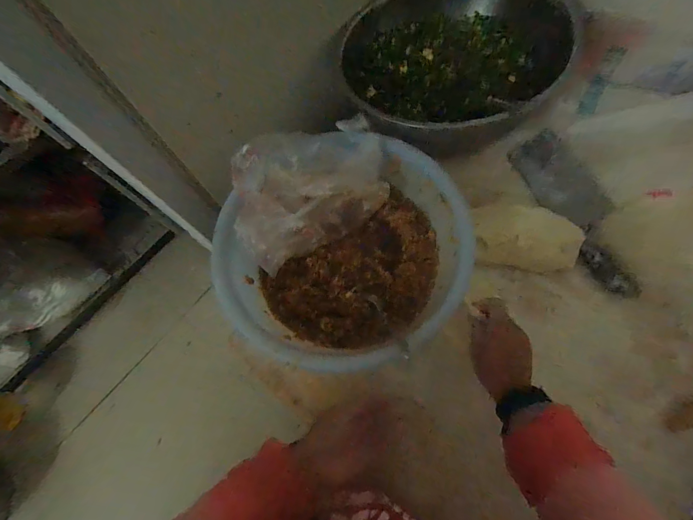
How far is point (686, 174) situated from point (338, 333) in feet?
1.790

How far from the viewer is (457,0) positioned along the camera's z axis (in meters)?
0.668

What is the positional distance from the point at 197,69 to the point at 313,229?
0.280 m

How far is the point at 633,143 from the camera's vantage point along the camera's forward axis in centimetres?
53.0

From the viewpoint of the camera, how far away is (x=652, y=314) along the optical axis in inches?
18.93

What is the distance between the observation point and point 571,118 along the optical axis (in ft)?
1.888

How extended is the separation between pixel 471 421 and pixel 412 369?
4.63 inches

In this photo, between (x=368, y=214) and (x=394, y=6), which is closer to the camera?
(x=368, y=214)

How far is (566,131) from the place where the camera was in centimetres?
57.9

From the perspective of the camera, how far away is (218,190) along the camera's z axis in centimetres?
59.1

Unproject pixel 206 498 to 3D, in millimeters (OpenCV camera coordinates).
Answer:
(-138, 234, 334)

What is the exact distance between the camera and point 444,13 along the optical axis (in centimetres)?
67.3

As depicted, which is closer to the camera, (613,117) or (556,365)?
(556,365)

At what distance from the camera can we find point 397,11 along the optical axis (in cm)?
68.3

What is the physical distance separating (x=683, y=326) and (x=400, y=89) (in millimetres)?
575

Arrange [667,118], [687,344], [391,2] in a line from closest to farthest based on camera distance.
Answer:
[687,344] → [667,118] → [391,2]

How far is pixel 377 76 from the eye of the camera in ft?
2.120

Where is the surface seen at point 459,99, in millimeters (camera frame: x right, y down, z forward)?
(202, -289, 611)

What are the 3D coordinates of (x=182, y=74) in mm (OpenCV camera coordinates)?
(-228, -258, 473)

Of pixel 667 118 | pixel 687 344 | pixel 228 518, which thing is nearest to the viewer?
pixel 228 518

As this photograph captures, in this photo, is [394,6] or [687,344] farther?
[394,6]

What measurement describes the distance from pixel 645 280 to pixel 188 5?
2.414ft

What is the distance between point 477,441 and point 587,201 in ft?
1.357
